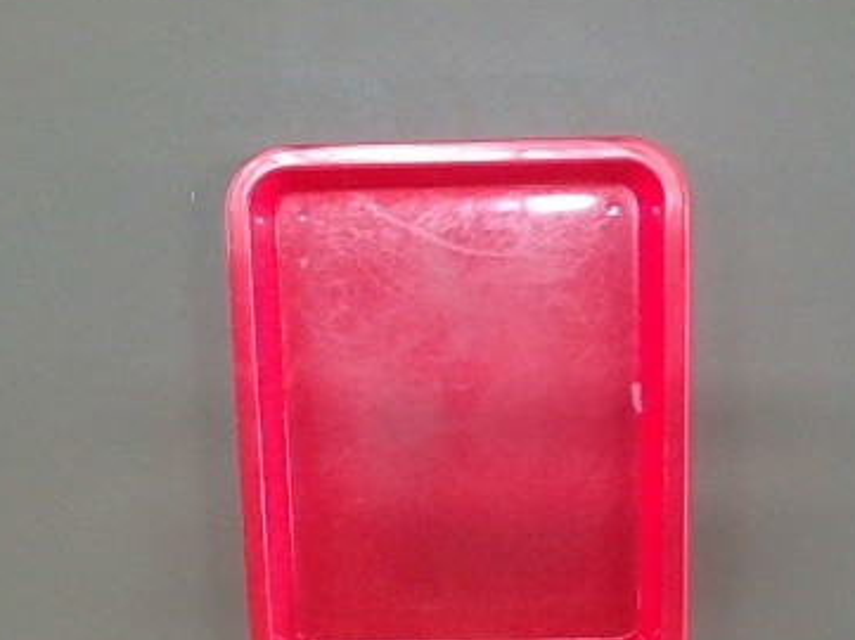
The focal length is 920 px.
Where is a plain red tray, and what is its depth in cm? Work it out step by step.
Location: (458, 314)
Opposite edges: (238, 426), (685, 414)
Size in the image = √((685 - 238)² + (426 - 414)²) = 447 px
Real size ≈ 26.6 cm
Depth = focal length · real size / size in the image = 920 · 26.6 / 447 = 54.7 cm
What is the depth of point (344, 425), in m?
0.571
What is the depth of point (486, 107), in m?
0.547
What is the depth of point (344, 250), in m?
0.558
